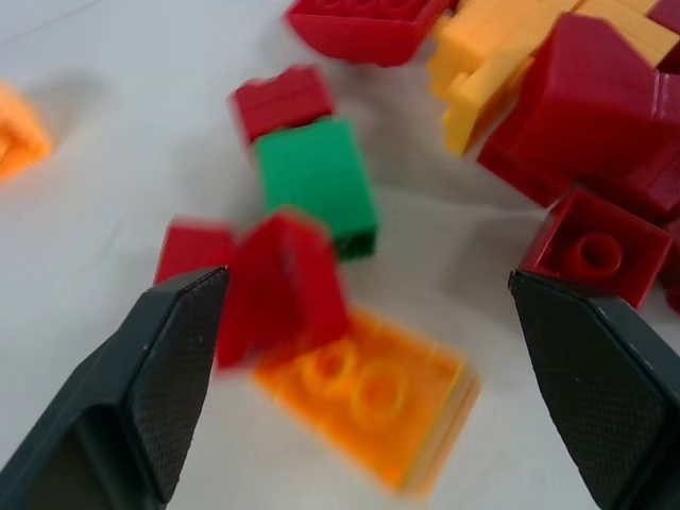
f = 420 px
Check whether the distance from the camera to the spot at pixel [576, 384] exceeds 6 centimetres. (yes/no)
Yes.

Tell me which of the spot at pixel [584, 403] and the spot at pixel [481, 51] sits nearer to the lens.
The spot at pixel [584, 403].

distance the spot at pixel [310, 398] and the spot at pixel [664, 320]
10.7 centimetres.

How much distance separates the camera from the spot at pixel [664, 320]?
12.3 centimetres.

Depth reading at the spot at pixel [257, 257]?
10.7 centimetres.

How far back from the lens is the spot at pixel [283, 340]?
10.4 centimetres.

